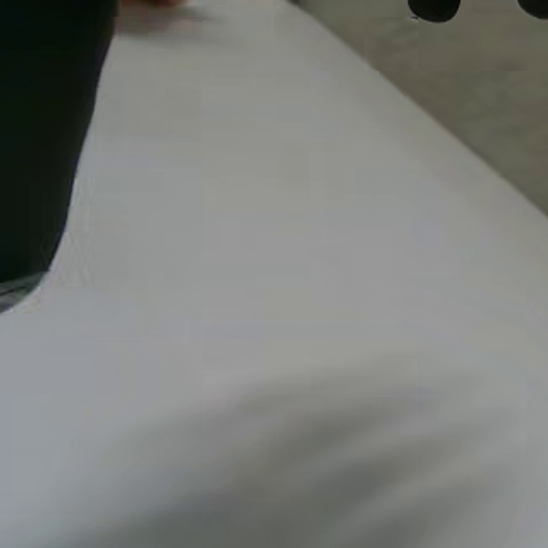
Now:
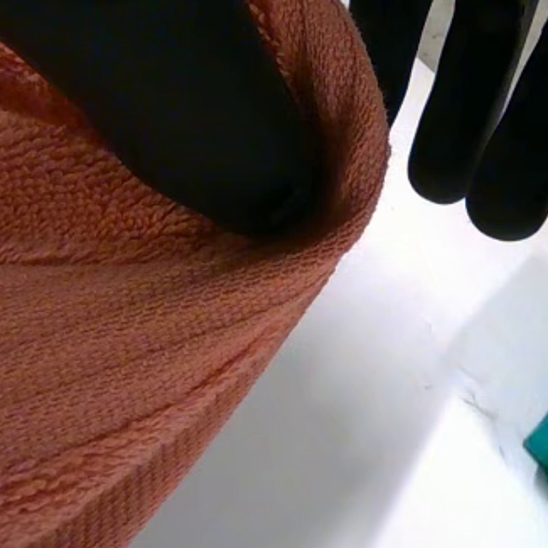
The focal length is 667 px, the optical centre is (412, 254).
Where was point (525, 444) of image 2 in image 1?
out of view
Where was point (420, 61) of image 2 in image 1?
out of view
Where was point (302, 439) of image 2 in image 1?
out of view
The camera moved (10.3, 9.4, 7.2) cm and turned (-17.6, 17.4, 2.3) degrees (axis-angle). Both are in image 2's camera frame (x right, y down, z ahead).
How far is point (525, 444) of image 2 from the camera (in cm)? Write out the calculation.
Match in image 1: out of view, so can't triangulate
Estimated depth ≈ 27.4 cm
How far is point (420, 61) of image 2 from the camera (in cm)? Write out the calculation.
Match in image 1: out of view, so can't triangulate
Estimated depth ≈ 62.4 cm
